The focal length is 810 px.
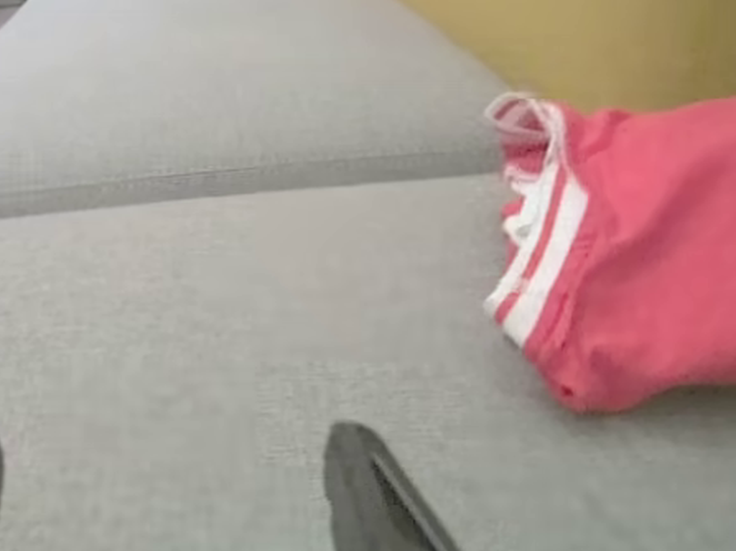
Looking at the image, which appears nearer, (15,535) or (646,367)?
(15,535)

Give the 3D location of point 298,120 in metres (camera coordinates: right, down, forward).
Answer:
(-0.053, -0.113, 0.625)

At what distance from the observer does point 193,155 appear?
59.4 cm

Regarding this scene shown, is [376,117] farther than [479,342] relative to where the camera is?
Yes

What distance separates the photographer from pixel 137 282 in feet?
1.06

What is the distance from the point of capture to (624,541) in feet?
0.72

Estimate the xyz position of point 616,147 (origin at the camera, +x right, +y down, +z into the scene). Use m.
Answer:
(0.084, -0.043, 0.326)

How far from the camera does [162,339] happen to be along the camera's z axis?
0.28 meters

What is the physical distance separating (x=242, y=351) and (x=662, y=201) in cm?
13.9

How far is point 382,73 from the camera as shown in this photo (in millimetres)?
705

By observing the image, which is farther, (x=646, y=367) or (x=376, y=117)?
(x=376, y=117)

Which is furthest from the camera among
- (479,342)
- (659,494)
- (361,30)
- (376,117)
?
(361,30)

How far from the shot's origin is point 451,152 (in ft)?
2.05

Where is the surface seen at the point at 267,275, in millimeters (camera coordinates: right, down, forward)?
(-40, 0, 333)

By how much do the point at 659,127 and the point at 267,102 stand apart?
14.76 inches

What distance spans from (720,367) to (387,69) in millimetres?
505

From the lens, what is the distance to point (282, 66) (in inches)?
27.66

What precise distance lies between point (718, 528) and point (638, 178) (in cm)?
12.1

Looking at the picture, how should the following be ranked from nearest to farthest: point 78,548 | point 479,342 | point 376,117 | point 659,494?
point 78,548
point 659,494
point 479,342
point 376,117

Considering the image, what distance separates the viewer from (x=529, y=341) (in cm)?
25.5

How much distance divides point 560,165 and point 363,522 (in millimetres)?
234

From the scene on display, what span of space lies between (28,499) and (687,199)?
0.730ft

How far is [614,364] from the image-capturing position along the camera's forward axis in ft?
0.83
